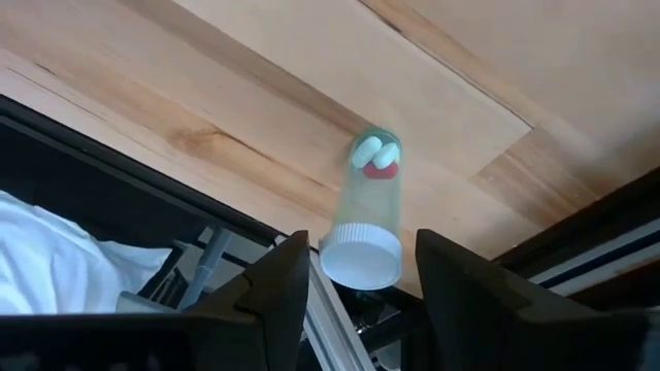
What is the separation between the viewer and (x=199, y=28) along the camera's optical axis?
0.125 m

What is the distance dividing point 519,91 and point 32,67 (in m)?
0.210

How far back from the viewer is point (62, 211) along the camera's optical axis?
476 millimetres

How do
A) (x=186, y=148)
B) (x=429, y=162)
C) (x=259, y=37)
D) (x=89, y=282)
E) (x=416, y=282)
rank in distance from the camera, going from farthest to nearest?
(x=89, y=282), (x=416, y=282), (x=186, y=148), (x=429, y=162), (x=259, y=37)

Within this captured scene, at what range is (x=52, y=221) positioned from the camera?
1.610ft

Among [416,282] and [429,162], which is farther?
[416,282]

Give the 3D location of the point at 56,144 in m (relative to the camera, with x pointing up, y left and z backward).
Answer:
(0.022, 0.156, -0.184)

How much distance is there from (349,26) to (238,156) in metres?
0.085

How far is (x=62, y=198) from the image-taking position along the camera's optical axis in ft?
1.487

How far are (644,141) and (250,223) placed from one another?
0.189 metres

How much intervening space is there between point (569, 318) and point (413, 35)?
0.097m

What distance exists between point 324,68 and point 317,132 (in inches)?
1.19

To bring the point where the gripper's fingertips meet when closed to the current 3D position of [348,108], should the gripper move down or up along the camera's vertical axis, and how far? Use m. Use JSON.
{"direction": "up", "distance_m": 0.050}

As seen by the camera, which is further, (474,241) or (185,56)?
(474,241)

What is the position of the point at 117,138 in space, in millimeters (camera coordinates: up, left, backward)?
(24, 116, -175)

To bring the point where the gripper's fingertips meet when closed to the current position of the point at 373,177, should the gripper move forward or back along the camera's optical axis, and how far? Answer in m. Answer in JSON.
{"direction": "forward", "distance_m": 0.019}

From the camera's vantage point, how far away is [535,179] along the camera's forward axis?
5.65 inches

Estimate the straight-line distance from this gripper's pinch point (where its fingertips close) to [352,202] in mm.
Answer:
16

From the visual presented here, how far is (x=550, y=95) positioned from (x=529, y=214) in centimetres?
6.3

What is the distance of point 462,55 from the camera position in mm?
115

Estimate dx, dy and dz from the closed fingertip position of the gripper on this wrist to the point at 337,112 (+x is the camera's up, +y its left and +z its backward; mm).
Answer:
(49, 10, -31)

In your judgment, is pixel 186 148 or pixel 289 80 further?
pixel 186 148

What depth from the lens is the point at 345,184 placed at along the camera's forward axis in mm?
132

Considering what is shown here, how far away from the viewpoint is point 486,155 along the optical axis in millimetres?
140

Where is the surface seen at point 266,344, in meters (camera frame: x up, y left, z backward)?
(-0.029, 0.013, -0.060)

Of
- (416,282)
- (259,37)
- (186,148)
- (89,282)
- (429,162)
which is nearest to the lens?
(259,37)

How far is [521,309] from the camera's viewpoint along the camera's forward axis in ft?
0.191
